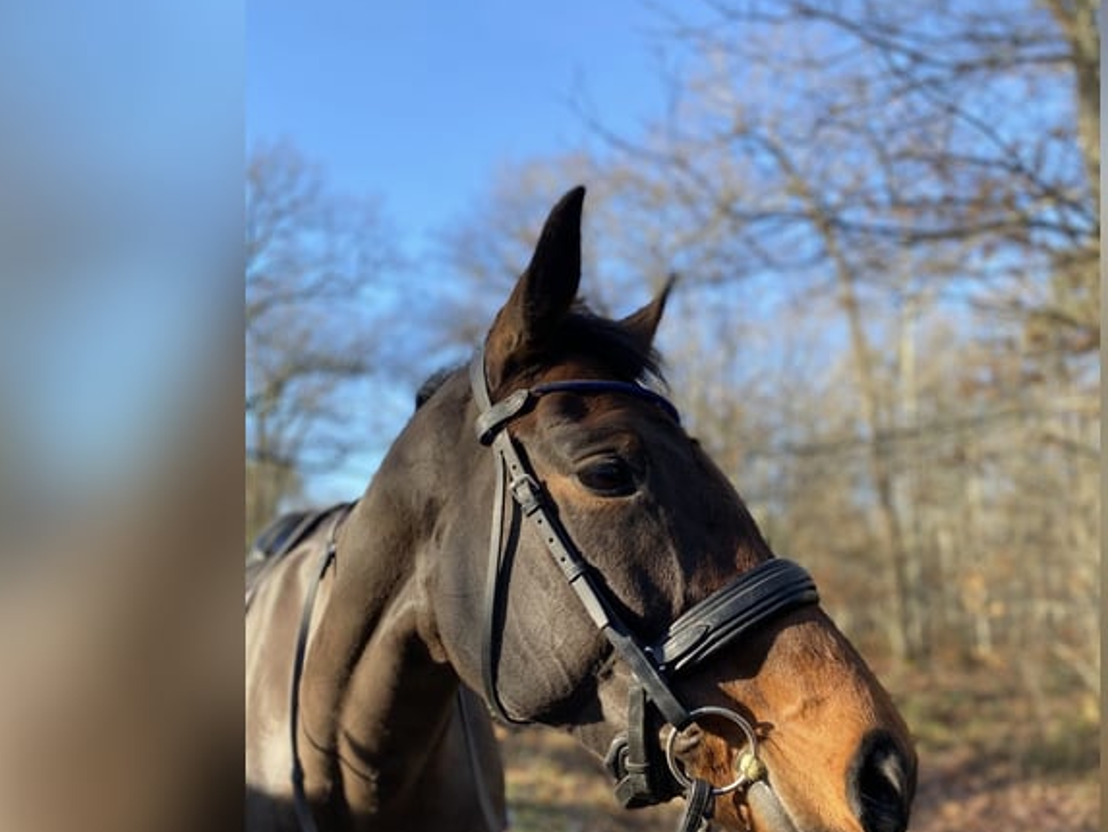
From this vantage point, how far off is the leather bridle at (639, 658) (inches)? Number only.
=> 38.1
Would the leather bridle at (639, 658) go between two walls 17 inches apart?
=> yes
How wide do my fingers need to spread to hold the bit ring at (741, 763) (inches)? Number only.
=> 3.2
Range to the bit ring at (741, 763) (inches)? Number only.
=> 37.4
